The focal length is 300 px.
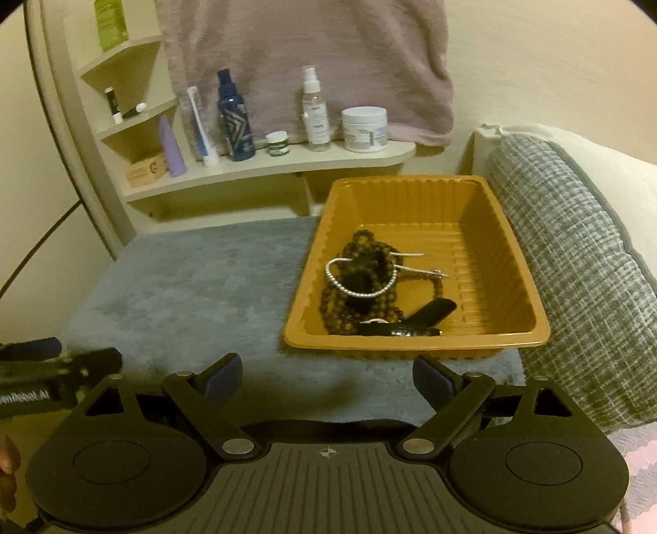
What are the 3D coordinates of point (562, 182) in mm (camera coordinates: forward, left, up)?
(240, -244, 106)

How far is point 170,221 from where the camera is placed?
1.758 ft

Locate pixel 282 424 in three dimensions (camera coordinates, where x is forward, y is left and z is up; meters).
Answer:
(0.240, 0.039, -0.118)

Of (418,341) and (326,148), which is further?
(326,148)

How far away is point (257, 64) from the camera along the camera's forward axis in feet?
1.166

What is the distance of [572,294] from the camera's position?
0.697 ft

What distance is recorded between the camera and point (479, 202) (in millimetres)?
341

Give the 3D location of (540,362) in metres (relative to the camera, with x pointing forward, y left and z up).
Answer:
(0.237, -0.202, -0.075)

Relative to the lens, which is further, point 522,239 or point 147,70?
point 147,70

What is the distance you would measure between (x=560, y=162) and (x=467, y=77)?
0.230 m

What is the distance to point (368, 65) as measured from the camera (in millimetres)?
349

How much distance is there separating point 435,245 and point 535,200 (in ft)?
0.467

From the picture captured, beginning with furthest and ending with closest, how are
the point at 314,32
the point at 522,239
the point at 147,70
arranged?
the point at 147,70
the point at 314,32
the point at 522,239

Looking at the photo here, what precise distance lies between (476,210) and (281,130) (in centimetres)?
31.0

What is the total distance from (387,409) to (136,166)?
1.734 feet

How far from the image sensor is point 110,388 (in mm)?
70

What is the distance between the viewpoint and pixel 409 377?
259mm

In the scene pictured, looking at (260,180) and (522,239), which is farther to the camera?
(260,180)

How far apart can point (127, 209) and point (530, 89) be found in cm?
73.8

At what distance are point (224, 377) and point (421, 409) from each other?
0.196 m

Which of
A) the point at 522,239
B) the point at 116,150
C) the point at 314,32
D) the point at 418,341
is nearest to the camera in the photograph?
the point at 418,341

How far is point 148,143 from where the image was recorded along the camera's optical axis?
1.509 feet

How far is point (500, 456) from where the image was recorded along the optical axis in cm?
4.7
